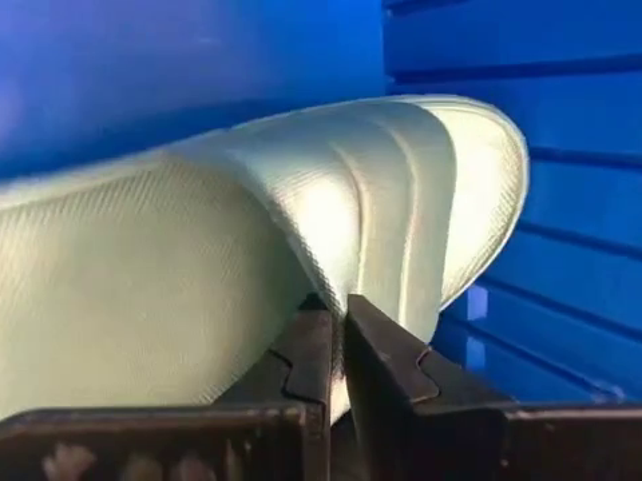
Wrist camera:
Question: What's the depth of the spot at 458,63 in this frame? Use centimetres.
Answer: 18

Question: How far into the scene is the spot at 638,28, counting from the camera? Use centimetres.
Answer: 13

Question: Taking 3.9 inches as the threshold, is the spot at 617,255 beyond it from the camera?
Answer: yes

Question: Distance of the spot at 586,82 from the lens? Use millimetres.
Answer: 142

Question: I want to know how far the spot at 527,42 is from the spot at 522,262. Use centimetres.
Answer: 9

